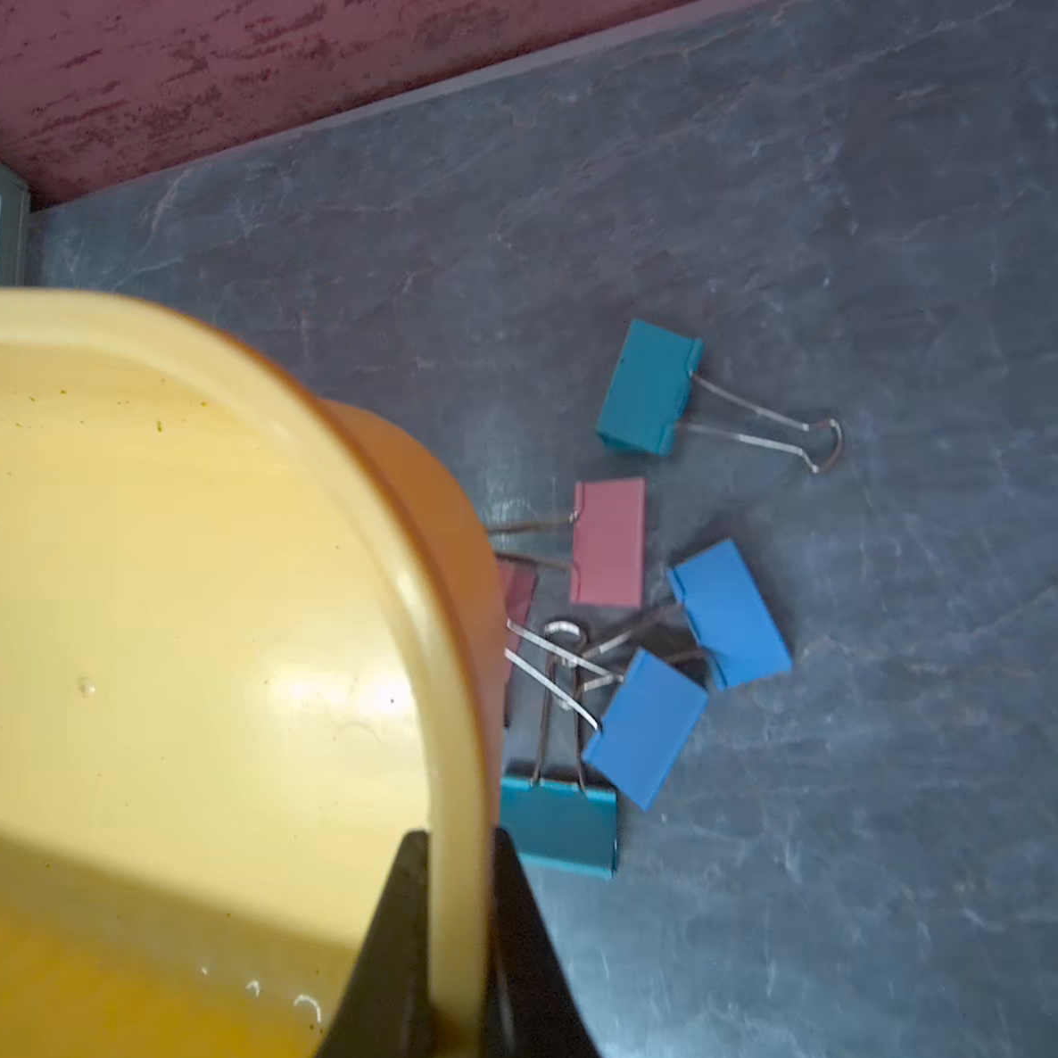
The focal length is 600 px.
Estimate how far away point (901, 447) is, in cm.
24.9
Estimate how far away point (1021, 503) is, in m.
0.232
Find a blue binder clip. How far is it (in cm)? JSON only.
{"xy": [652, 381], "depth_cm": 27.0}
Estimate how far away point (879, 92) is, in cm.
27.3
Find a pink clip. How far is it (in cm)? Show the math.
Position in the image: (605, 503)
Edge pixels: (571, 540), (644, 543)
Size in pixels = sqrt((644 - 571)^2 + (543 - 540)^2) = 73 px
Physical size ≈ 3.2 cm
Distance = focal length * physical size / size in pixels = 600 * 3.2 / 73 = 26.3 cm
